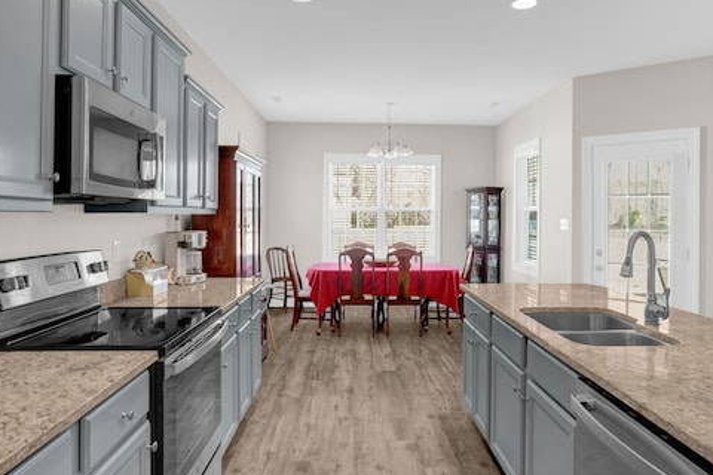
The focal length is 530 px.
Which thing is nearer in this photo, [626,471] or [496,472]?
[626,471]

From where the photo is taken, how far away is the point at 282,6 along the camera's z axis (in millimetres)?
3567

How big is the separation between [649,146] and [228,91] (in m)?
4.16

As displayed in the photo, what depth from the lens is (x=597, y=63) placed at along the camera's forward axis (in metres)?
4.72

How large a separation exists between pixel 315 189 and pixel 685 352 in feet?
21.0

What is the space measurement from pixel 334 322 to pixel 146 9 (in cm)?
441

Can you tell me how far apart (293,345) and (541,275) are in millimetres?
2957

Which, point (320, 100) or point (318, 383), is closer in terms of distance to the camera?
point (318, 383)

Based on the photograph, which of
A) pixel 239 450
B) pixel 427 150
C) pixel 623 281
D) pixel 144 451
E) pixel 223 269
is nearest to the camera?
pixel 144 451

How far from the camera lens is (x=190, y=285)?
3.48 metres

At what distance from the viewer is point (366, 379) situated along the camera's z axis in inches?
172

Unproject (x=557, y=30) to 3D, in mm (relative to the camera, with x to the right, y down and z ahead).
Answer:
(1509, -1552, 3892)

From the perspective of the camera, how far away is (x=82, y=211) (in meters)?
2.63

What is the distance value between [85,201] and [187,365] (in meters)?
0.82

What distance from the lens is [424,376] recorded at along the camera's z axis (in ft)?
14.5

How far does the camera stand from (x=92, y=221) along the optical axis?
2.75 m

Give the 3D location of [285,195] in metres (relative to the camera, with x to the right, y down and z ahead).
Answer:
(-1.02, -0.62, 7.78)

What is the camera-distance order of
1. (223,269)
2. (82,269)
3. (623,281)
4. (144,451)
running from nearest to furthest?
1. (144,451)
2. (82,269)
3. (223,269)
4. (623,281)

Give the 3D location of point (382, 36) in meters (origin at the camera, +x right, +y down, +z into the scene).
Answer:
(0.21, -1.57, 4.11)

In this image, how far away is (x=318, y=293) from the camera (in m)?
5.92

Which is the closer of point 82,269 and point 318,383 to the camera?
point 82,269

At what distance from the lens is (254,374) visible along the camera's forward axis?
11.7ft

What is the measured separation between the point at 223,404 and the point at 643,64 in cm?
463
